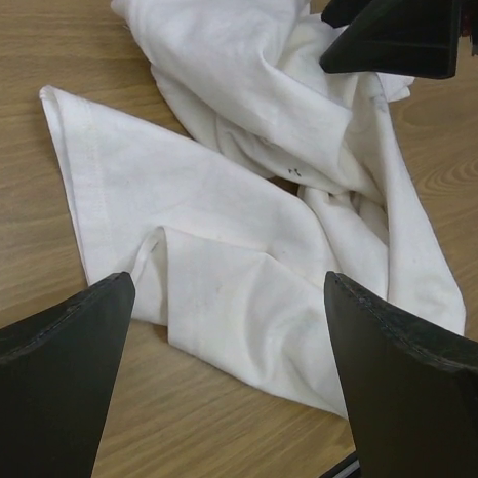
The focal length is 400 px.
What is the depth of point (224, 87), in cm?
21.4
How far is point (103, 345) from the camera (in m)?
0.119
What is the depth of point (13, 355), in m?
0.075
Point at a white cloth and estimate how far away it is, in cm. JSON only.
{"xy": [228, 254], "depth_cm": 25.8}
